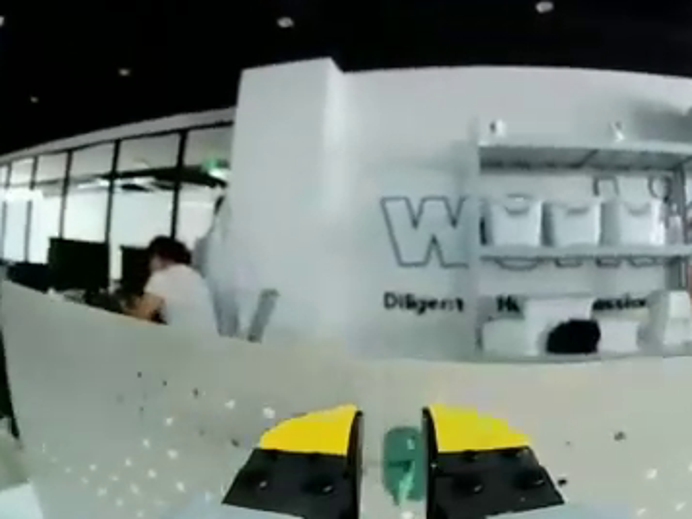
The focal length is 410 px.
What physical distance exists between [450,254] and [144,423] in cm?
251.4

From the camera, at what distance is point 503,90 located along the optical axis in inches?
98.98

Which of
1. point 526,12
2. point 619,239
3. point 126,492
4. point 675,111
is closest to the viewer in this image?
point 126,492

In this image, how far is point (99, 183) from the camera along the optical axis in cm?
420.9

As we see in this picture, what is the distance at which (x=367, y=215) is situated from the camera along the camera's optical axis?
279.5 centimetres

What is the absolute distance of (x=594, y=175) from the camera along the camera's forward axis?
229.5cm

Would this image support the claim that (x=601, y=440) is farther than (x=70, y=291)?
No

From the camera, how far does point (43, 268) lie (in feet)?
7.573

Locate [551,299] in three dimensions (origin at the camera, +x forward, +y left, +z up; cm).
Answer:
(205.4, -111.7, -24.0)

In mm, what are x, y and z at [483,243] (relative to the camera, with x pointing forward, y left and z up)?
(1978, -686, 76)

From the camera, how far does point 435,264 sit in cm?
264.9

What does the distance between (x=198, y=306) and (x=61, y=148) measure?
4.146m

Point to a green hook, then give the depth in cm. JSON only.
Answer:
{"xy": [400, 461], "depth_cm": 19.1}

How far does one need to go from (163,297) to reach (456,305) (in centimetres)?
177.7

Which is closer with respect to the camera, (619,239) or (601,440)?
(601,440)

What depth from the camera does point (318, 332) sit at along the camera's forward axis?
262.8cm

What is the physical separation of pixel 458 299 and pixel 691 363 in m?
2.517

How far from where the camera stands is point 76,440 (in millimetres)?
280
